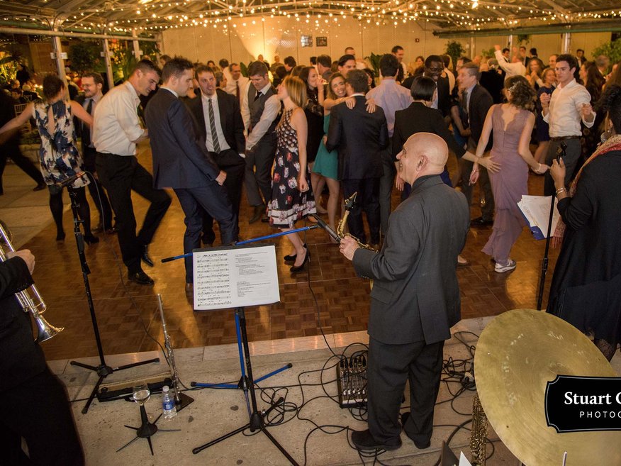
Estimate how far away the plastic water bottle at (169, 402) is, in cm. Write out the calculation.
Edge pixels: (167, 385), (169, 418)
Actual size across the view ~ 18.3 cm
Apparent size = sqrt((169 - 167)**2 + (418 - 385)**2) = 33 px
Focal length ~ 520 px
Depth = focal length * actual size / apparent size = 520 * 18.3 / 33 = 288.4 cm
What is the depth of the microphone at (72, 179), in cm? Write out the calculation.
Edge pixels: (58, 186), (86, 174)
Actual size across the view ~ 18.6 cm
Apparent size = sqrt((86 - 58)**2 + (186 - 174)**2) = 30 px
Depth = focal length * actual size / apparent size = 520 * 18.6 / 30 = 322.4 cm
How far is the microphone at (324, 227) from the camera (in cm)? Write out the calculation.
Edge pixels: (311, 213), (340, 241)
Actual size across the view ~ 20.0 cm
Apparent size = sqrt((340 - 311)**2 + (241 - 213)**2) = 40 px
Depth = focal length * actual size / apparent size = 520 * 20.0 / 40 = 260.0 cm
